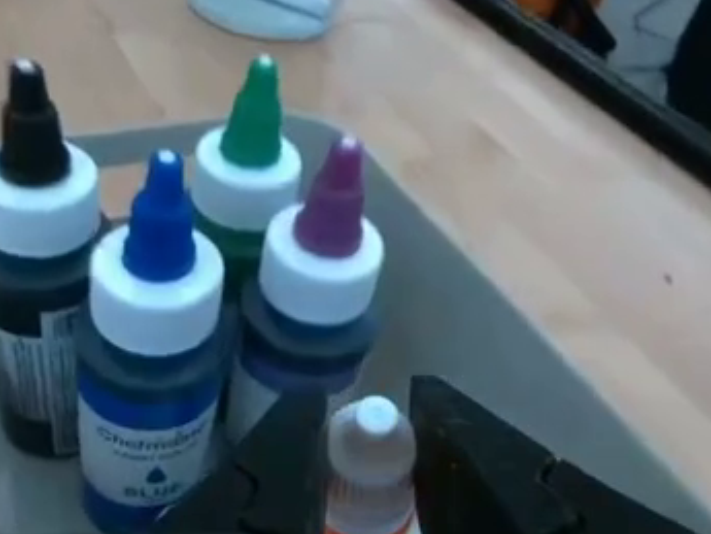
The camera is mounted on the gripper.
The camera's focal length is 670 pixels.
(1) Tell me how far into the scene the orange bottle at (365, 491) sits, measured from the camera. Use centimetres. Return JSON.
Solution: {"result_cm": 9}
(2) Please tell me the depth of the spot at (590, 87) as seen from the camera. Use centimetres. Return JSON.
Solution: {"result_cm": 49}
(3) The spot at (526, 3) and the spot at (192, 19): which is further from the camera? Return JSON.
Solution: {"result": "spot at (526, 3)"}
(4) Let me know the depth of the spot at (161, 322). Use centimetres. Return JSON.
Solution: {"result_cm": 13}
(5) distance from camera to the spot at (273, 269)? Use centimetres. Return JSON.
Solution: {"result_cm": 14}
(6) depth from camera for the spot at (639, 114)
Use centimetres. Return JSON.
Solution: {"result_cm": 46}
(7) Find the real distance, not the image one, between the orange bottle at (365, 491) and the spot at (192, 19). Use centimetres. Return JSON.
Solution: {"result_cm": 42}
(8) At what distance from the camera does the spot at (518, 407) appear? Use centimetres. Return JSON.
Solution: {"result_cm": 17}
